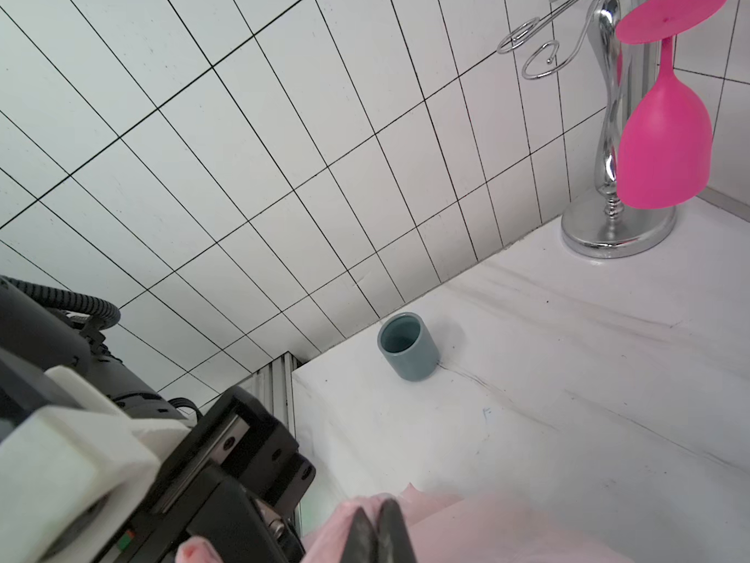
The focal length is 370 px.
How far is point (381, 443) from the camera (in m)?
0.529
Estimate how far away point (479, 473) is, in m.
0.446
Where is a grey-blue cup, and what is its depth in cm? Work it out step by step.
Location: (410, 366)
Edge pixels: (389, 318), (428, 375)
Span in pixels = sqrt((428 - 389)^2 + (375 - 318)^2) = 69 px
True span: about 10.0 cm
Distance = focal length * true span / span in pixels = 370 * 10.0 / 69 = 53.6 cm
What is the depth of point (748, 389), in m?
0.380
